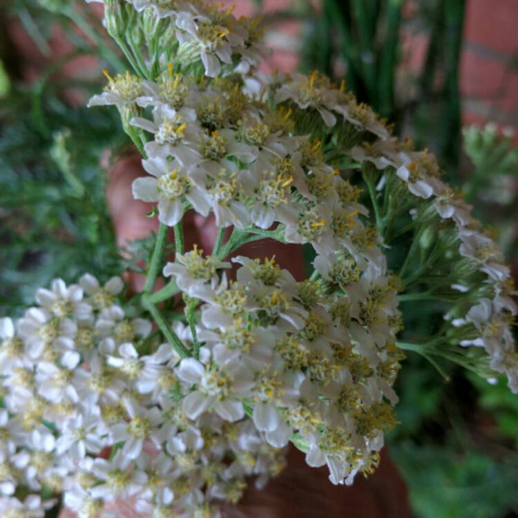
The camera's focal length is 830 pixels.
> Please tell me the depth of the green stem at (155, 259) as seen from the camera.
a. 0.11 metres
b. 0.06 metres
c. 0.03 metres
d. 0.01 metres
a
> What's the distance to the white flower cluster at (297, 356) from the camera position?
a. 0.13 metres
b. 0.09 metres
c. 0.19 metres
b
